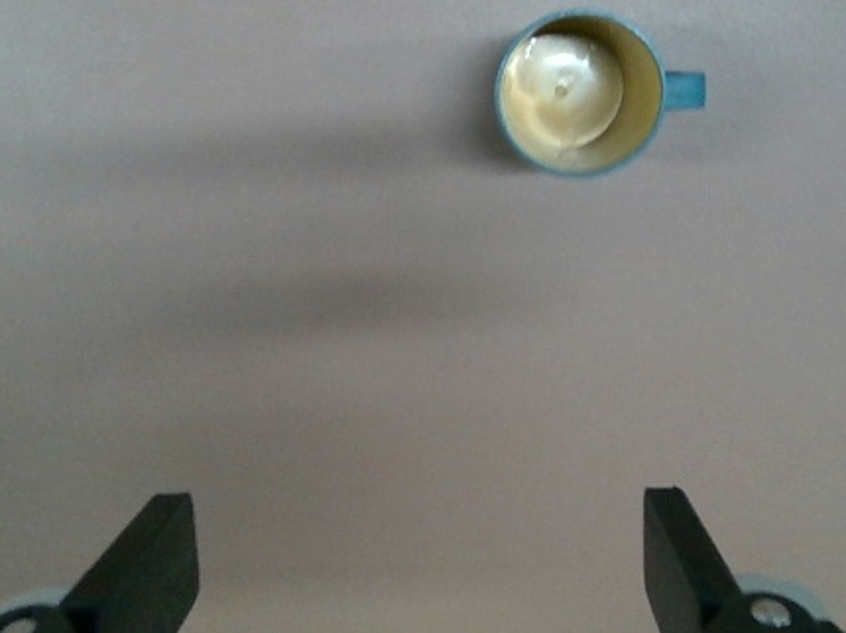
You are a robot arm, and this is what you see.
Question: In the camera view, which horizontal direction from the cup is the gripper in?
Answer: left

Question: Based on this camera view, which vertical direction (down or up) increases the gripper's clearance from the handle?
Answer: down

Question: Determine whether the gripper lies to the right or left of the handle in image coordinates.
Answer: left

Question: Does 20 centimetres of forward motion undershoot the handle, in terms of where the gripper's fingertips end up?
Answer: yes

